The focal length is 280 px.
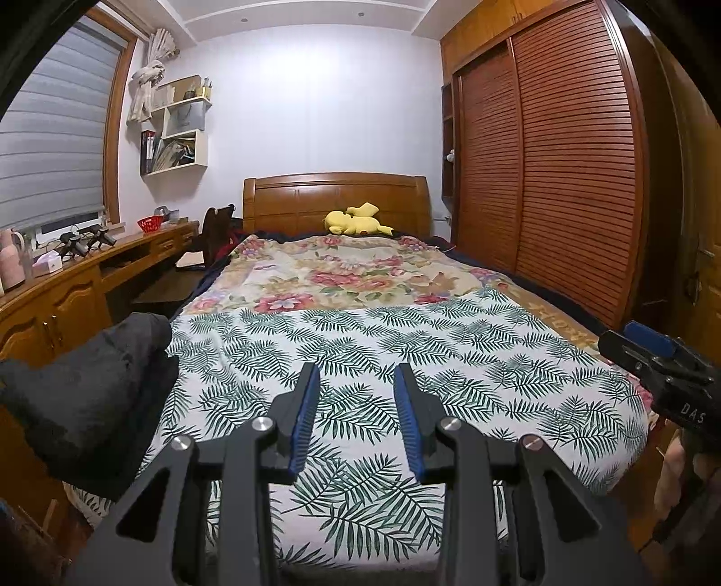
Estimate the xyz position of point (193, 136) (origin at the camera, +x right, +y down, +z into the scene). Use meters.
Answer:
(-1.265, -1.261, 1.585)

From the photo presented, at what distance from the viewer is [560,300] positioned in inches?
32.52

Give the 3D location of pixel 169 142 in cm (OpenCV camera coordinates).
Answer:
(-148.5, -124.3, 155.1)

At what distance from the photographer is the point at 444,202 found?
226.9 cm

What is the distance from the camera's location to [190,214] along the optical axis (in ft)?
6.485

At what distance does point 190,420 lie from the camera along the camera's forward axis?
40.3cm

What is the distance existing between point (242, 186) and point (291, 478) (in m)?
2.334

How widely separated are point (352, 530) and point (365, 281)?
1039mm

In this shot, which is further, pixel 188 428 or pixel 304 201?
pixel 304 201

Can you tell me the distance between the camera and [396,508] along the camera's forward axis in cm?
29.3

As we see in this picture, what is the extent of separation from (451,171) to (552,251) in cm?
133.9

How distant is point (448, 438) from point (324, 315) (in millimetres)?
815

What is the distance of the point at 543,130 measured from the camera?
88.4 cm

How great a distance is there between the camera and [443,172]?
7.088ft

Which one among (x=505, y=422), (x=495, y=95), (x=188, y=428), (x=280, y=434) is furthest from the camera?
(x=495, y=95)

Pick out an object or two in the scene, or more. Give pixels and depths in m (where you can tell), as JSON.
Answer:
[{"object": "grey blind", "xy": [50, 149]}, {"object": "long wooden desk", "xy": [68, 289]}, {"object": "leaf-print sheet", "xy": [408, 356]}, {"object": "dark garment", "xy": [90, 392]}, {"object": "red basket", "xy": [150, 224], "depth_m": 1.541}, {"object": "yellow plush toy", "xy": [356, 221], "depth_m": 1.938}]

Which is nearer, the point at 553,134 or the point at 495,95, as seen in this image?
the point at 553,134

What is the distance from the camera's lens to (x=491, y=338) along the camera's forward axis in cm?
71.3
